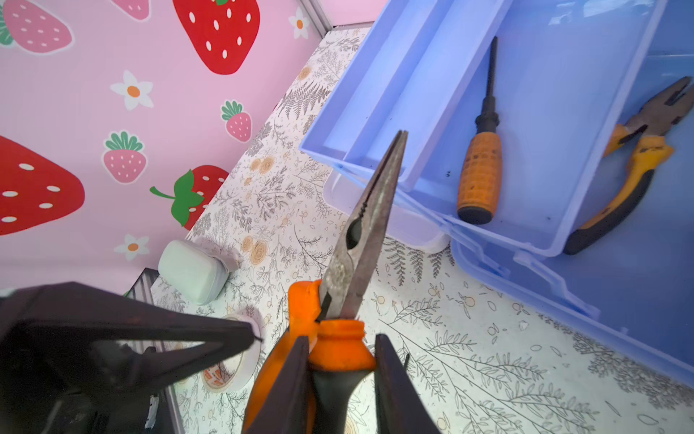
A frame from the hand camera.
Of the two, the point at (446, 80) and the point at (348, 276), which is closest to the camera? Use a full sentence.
Looking at the point at (446, 80) and the point at (348, 276), what sits nearer the lens is the point at (348, 276).

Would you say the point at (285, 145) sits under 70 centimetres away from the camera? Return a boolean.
True

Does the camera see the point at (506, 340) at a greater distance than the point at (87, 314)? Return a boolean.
True

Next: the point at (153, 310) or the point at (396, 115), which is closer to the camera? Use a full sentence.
Between the point at (153, 310) and the point at (396, 115), the one that comes first in depth is the point at (153, 310).

